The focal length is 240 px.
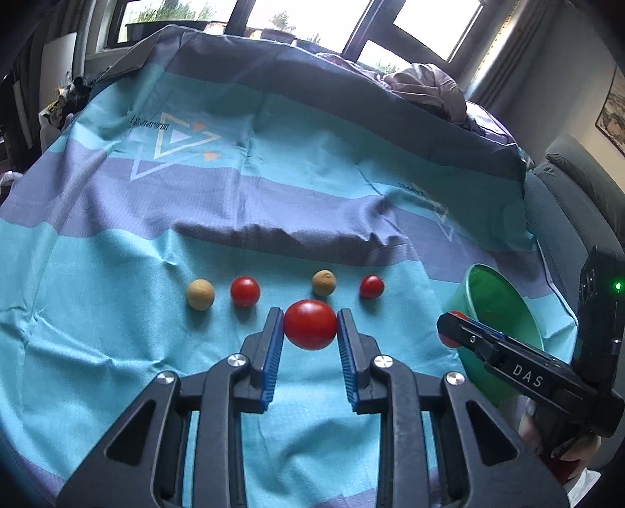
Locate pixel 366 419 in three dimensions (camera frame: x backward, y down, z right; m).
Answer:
(-0.173, 0.145, 0.047)

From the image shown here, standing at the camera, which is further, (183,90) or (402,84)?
(402,84)

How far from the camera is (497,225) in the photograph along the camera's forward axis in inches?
23.05

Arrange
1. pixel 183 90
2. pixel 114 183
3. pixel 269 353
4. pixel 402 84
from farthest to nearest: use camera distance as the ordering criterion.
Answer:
1. pixel 402 84
2. pixel 183 90
3. pixel 114 183
4. pixel 269 353

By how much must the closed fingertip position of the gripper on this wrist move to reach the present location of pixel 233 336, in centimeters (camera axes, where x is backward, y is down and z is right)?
(-6.0, 3.4, -6.9)

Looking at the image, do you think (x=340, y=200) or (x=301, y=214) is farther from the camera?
(x=340, y=200)

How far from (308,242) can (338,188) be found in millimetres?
188

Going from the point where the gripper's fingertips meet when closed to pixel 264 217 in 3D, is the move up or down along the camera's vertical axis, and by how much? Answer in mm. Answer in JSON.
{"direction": "up", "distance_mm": 77}

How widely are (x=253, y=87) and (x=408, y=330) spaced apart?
1.706ft

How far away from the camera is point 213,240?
8.63 inches

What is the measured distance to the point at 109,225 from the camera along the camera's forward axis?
17.9 cm

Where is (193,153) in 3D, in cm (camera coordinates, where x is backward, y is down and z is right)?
(-32.8, -16.4, -19.2)

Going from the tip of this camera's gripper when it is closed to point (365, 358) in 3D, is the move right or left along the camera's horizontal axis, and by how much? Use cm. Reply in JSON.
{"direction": "right", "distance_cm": 1.9}

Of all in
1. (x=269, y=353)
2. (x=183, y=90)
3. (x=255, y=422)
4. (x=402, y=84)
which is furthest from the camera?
(x=402, y=84)

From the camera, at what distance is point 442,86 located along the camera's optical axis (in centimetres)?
48.3

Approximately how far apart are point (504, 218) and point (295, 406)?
78.0 cm

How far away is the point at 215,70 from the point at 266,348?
1.779 feet

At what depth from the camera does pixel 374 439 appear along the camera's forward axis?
0.163m

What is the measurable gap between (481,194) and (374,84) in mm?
452

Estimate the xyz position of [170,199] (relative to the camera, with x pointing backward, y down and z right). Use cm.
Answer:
(-25.5, -7.0, -17.7)

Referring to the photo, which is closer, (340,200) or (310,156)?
(340,200)

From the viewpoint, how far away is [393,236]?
31.6 centimetres

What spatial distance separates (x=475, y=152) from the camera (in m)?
0.533

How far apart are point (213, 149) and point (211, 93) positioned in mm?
158

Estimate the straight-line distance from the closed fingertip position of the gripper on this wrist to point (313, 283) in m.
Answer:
0.116

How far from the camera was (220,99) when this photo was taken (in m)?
0.386

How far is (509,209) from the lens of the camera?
22.43 inches
